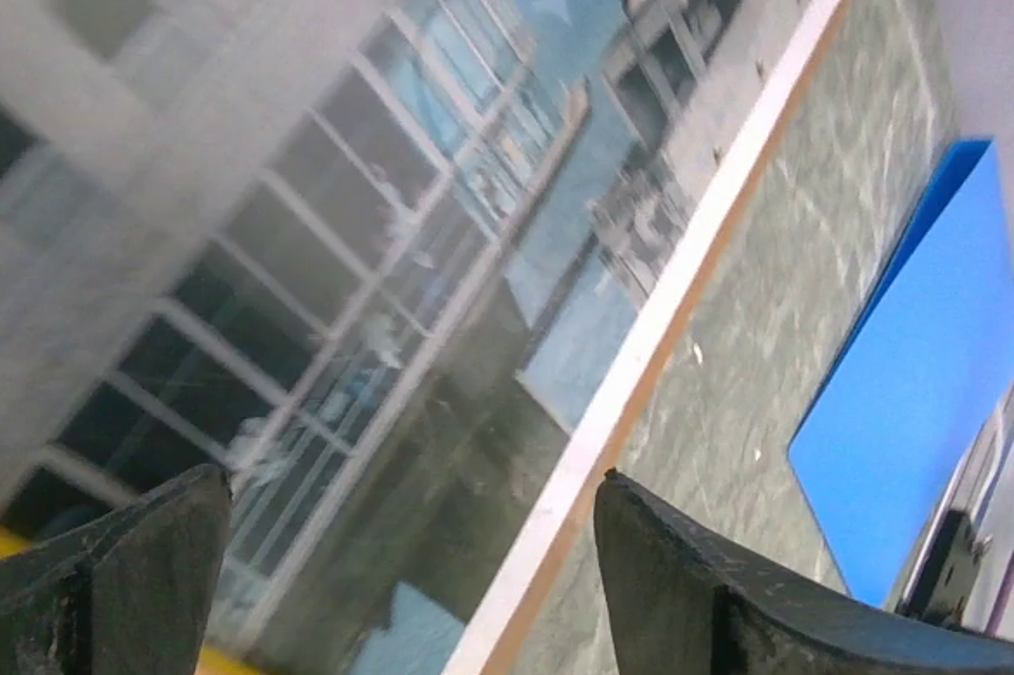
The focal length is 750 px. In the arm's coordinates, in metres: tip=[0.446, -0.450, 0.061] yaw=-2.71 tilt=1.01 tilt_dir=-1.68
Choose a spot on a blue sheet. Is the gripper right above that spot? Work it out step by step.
Blue sheet: at (926, 364)
Spot straight below the gripper: (320, 458)
Offset right in the picture ≈ 0.369 m
Offset up in the picture ≈ 0.018 m
Picture right, in the arm's axes = (cos(yaw), sin(yaw)) = (cos(-2.71), sin(-2.71)) = (-0.908, -0.418)
Picture up, in the arm's axes = (-sin(yaw), cos(yaw)) = (0.418, -0.908)
Move = offset right · picture right + offset up · picture up = 0.369 · (-0.908, -0.418) + 0.018 · (0.418, -0.908) = (-0.328, -0.171) m
New position = tip + move = (0.446, -0.450) + (-0.328, -0.171) = (0.118, -0.621) m
Distance to move = √((-0.328)² + (-0.171)²) = 0.370 m
Lined up (within 0.02 m)? 0.370 ≥ 0.02, so no
